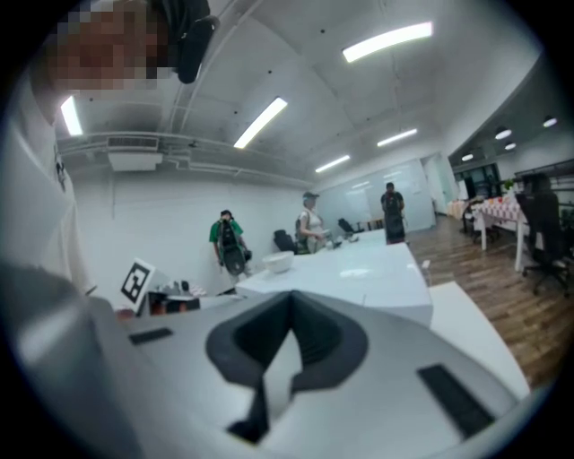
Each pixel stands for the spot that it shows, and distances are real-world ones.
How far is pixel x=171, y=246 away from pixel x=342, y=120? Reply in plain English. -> Pixel x=171, y=246 and pixel x=342, y=120 sit about 5.31 m from each other.
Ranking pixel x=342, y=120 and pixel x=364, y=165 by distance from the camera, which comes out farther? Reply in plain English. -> In this photo, of pixel x=342, y=120 and pixel x=364, y=165, the more distant one is pixel x=364, y=165.
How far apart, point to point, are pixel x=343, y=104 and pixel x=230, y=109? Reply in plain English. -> The segment joining pixel x=343, y=104 and pixel x=230, y=109 has a length of 2.71 m.
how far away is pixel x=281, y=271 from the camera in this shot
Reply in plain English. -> The z-distance from the camera to pixel x=281, y=271 is 0.39 m.
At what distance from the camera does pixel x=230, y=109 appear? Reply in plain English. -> The camera's distance to pixel x=230, y=109 comes out to 2.10 m.
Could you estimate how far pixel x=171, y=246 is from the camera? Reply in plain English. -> Relative to the camera, pixel x=171, y=246 sits at a depth of 2.16 m.
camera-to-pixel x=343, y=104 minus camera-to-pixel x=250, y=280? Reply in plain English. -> The range offset of pixel x=343, y=104 beyond pixel x=250, y=280 is 2.18 m.
